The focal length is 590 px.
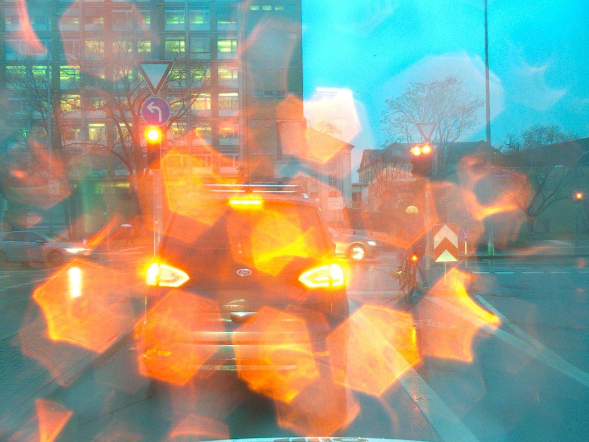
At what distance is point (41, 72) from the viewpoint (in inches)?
460

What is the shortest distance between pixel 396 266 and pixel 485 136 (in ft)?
10.3

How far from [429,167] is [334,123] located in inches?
158

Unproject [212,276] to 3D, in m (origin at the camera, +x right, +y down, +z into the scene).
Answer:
(-0.65, 0.42, 4.72)

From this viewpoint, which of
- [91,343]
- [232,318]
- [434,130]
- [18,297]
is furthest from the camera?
[434,130]

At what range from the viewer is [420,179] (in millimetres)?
12587

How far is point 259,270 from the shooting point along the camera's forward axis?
472 centimetres

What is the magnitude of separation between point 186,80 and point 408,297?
21.0 feet

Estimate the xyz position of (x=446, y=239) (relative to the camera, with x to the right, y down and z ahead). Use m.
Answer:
(3.18, 0.36, 12.45)

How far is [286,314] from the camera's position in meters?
4.68

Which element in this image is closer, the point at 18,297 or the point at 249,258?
the point at 249,258

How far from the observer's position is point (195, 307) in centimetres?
463

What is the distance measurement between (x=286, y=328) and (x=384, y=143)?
860 centimetres

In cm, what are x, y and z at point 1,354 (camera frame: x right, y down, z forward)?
(-305, 133, 618)

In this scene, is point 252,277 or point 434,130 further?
point 434,130

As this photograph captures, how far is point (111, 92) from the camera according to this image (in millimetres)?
12258

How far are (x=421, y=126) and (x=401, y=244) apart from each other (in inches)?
170

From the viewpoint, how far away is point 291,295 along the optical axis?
4712mm

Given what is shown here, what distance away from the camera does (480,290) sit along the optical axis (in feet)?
40.4

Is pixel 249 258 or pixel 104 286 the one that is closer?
pixel 249 258

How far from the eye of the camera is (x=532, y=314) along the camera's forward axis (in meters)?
11.9

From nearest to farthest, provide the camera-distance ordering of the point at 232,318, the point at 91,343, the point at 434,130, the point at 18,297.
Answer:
1. the point at 232,318
2. the point at 91,343
3. the point at 18,297
4. the point at 434,130

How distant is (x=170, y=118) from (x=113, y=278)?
167 inches
